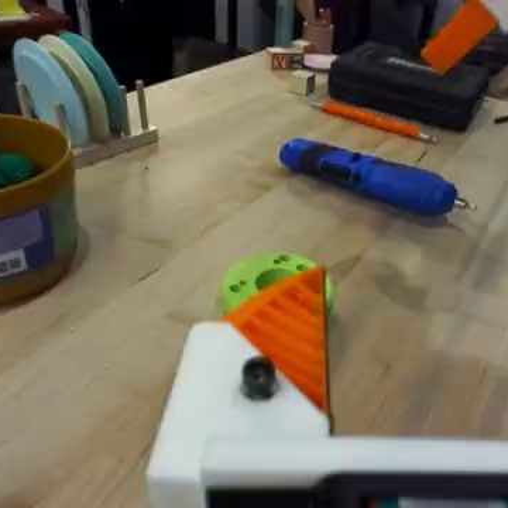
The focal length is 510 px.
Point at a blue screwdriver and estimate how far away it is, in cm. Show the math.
Position in the image: (404, 185)
Opposite edges: (283, 146), (471, 208)
Size in pixels = sqrt((471 - 283)^2 + (208 - 146)^2) = 198 px
True size: about 22.5 cm
Depth = focal length * true size / size in pixels = 510 * 22.5 / 198 = 58.0 cm
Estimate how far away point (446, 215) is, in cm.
57.2
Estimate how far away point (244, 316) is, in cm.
16.4
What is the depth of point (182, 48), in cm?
203.3
